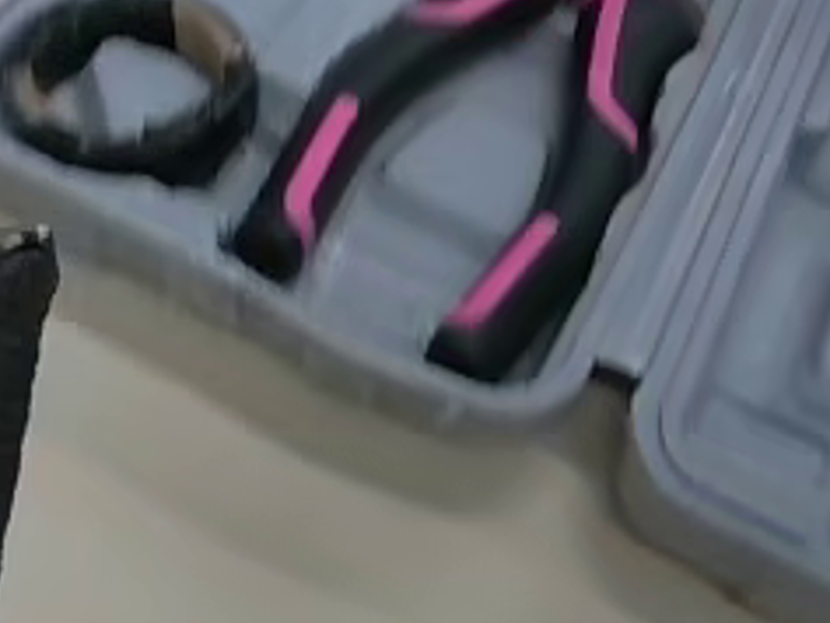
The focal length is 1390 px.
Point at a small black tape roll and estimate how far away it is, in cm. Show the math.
Pixel: (176, 152)
Edge pixels: (16, 57), (256, 107)
Size in pixels = sqrt((256 - 16)^2 + (107 - 57)^2) = 245 px
True size: about 4.2 cm
Distance from the camera = focal length * true size / size in pixels = 1390 * 4.2 / 245 = 23.8 cm
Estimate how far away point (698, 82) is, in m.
0.26
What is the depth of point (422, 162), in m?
0.25
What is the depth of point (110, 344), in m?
0.22
